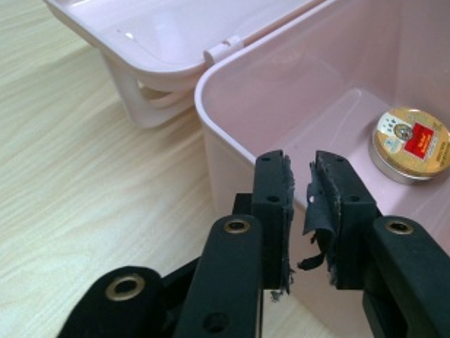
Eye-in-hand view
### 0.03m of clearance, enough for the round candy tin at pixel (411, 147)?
Nope

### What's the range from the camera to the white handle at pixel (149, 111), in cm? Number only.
24.5

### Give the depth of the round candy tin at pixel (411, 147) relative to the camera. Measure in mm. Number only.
267

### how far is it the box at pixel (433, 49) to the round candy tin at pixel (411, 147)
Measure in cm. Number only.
8.2

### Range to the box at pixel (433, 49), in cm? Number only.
26.0

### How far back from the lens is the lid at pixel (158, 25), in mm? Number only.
219

